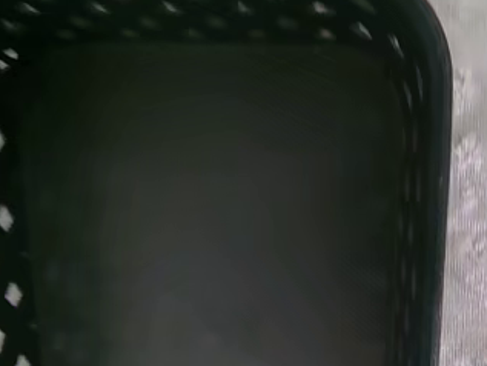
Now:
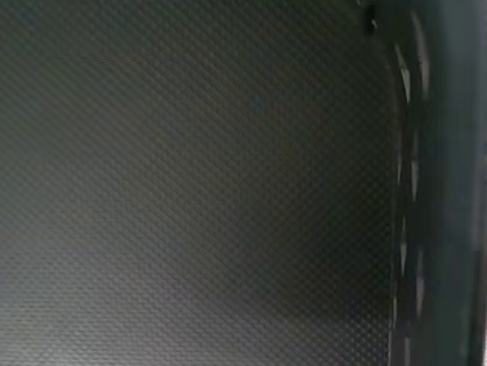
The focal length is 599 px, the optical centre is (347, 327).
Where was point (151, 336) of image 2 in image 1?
[250, 253]
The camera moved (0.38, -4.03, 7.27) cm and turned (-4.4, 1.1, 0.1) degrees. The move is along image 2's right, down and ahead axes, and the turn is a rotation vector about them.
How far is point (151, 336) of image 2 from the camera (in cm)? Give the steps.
Same point in image 1: (250, 253)
Lens distortion: small
Without the rotation = (250, 253) rotated by (4.4, -1.1, -0.1) degrees = (237, 206)
Parallax in y = 206 - 336 = -130 px
Pixels from centre = 206 - 327 = -121 px
Depth = (focal length * move down - pixels from centre * move ahead) / parallax = (599 * (-4.03) - (-121) * 7.27) / (-130) = (-2413.97 - (-879.67)) / (-130) = -1534.3 / (-130) = 11.8 cm
